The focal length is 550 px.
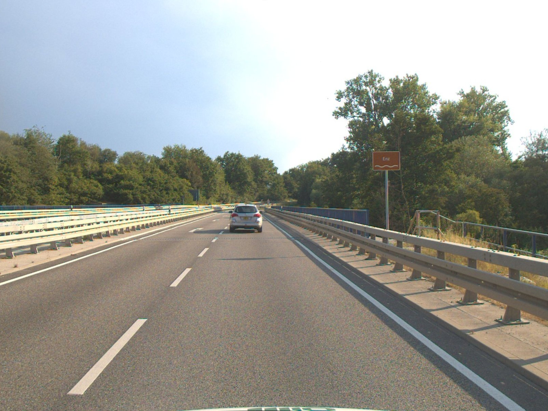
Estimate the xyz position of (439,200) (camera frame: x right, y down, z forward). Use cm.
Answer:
(1769, -50, 5938)

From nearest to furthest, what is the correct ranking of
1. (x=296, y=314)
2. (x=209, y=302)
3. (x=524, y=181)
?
(x=296, y=314)
(x=209, y=302)
(x=524, y=181)

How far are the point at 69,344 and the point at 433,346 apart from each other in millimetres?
3940

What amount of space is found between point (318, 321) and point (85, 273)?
6.48 m

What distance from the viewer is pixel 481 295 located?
8.48 meters

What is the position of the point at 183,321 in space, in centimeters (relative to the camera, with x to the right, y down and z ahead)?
(-115, 141, 701)

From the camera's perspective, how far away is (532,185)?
80.7 metres

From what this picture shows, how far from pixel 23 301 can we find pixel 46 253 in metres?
7.30

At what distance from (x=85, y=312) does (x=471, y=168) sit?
75.8m

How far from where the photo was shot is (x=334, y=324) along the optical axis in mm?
7166

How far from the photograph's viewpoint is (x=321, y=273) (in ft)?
40.3

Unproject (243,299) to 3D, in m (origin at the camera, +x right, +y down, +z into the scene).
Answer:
(-0.49, 1.42, 8.79)

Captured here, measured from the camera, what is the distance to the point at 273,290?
973cm

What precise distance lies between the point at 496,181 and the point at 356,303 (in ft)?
227

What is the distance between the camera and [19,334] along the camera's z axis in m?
6.25

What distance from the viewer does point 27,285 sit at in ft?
32.9

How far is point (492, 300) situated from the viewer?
8.21 m

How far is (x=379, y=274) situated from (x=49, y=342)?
7.37m

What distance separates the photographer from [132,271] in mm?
12080

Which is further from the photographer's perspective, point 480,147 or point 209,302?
point 480,147

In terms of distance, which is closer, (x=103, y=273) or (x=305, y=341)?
(x=305, y=341)

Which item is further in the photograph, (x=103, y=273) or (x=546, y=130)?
(x=546, y=130)

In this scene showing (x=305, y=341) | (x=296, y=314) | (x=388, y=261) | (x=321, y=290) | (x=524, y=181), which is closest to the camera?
(x=305, y=341)
